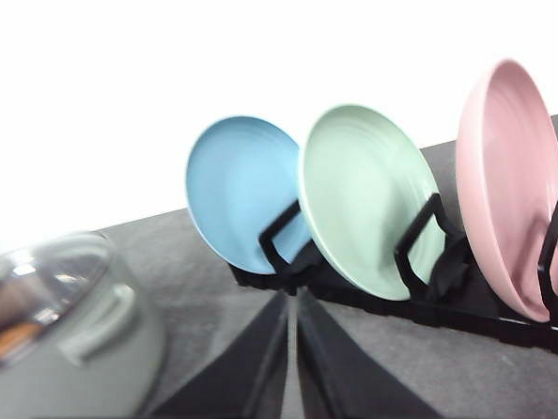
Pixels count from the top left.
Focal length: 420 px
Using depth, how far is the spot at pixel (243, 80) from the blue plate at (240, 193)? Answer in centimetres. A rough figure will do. 29 cm.
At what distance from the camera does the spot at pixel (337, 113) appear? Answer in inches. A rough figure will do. 17 in.
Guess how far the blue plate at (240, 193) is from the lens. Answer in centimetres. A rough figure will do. 53 cm.
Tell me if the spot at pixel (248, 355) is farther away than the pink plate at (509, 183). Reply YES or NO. NO.
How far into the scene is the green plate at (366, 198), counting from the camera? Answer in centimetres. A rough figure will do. 44 cm.
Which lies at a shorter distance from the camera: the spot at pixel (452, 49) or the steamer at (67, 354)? The steamer at (67, 354).
